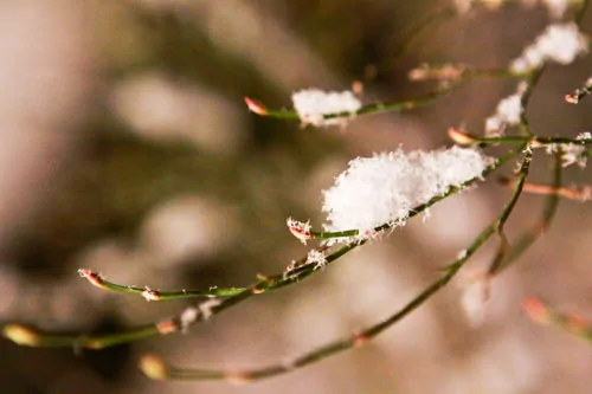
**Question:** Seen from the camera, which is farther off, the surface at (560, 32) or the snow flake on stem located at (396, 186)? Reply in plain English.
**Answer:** Depth comparison of the surface at (560, 32) and the snow flake on stem located at (396, 186): the farther is the surface at (560, 32).

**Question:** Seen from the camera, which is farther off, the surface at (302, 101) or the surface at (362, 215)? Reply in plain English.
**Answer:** Depth comparison of the surface at (302, 101) and the surface at (362, 215): the farther is the surface at (302, 101).

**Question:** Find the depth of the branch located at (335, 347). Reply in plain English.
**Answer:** The branch located at (335, 347) is at a depth of 124 millimeters.

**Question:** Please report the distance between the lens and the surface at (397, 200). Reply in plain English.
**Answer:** The depth at the surface at (397, 200) is 106 millimeters.

